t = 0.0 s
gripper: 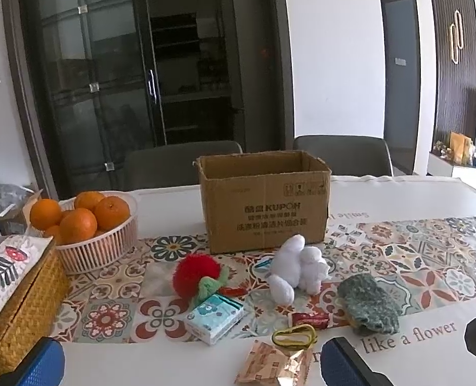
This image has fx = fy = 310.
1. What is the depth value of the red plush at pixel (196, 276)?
44.4 cm
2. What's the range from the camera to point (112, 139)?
174.1 cm
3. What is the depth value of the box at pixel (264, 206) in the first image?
55.1 cm
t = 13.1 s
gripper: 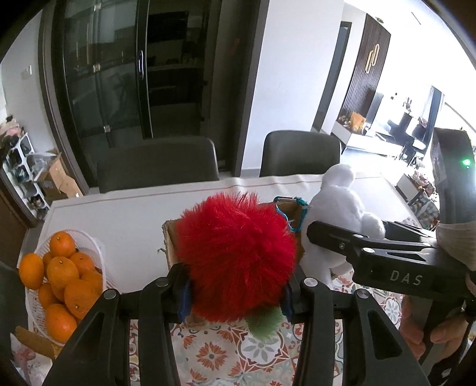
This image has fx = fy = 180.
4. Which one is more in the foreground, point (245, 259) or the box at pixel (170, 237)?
point (245, 259)
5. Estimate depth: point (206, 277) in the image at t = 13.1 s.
8.1 cm
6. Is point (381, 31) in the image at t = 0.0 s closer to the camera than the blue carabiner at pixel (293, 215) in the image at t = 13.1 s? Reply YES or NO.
NO
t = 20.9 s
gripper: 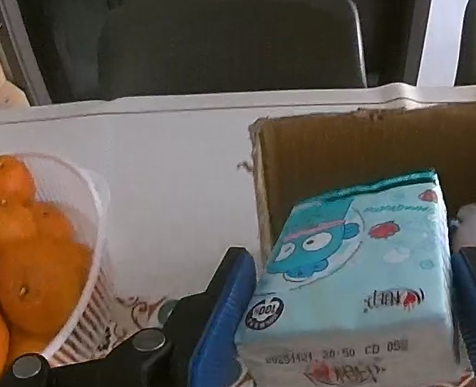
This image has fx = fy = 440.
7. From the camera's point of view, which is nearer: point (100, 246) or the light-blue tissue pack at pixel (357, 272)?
the light-blue tissue pack at pixel (357, 272)
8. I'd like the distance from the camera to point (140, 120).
56.3 cm
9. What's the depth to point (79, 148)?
54.4 cm
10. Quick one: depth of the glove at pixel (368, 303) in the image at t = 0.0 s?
41.0 cm
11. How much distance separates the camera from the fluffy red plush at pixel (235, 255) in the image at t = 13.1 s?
8.1 cm
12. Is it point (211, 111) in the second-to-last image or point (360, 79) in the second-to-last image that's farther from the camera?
point (360, 79) in the second-to-last image
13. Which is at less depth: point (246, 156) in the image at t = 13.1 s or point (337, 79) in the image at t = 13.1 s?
point (246, 156) in the image at t = 13.1 s
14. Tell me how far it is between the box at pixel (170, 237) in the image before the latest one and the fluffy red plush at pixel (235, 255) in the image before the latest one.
18.6 cm
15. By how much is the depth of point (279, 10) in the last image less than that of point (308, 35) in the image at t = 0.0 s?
100.4 cm
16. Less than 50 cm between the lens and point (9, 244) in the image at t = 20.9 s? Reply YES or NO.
YES
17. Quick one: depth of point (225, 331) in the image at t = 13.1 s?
27.3 cm
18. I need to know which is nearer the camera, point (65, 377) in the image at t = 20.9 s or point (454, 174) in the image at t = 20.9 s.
point (65, 377) in the image at t = 20.9 s
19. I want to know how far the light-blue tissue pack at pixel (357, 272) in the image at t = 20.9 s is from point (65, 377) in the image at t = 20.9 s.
7.1 cm
